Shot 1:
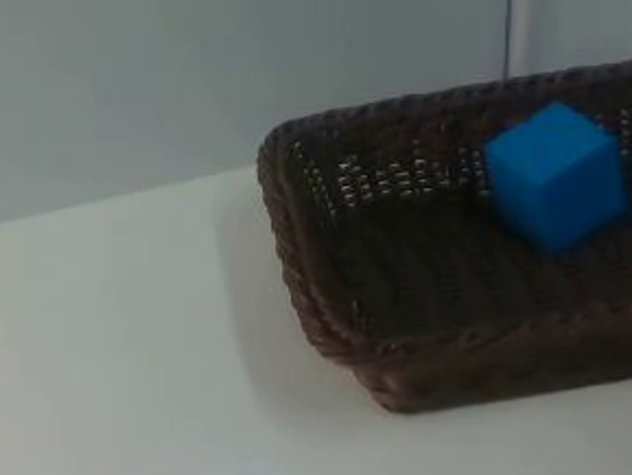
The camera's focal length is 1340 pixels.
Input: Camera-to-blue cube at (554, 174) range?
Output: 688mm from the camera.
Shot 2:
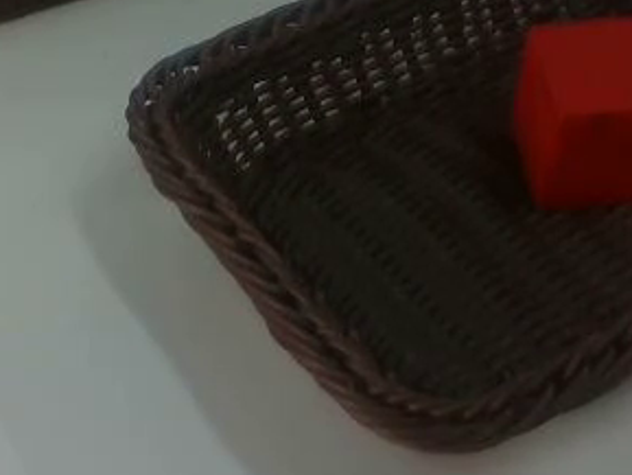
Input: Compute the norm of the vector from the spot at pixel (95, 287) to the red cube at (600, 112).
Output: About 194mm, straight-line.
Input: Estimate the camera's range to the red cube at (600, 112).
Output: 475mm from the camera.
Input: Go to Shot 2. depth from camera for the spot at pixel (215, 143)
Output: Close to 503mm.
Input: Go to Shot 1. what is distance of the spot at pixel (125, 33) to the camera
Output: About 736mm from the camera.
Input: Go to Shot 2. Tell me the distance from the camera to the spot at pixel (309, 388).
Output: Estimated at 474mm.
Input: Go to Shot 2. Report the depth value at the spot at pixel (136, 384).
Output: 474mm from the camera.
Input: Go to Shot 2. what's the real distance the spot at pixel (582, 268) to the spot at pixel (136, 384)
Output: Roughly 167mm.
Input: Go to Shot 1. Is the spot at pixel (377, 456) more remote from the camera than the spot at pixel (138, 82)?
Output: no
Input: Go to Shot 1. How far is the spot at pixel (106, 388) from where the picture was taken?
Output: Roughly 688mm.
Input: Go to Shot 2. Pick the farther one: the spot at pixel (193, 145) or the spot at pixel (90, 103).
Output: The spot at pixel (90, 103) is the more distant one.
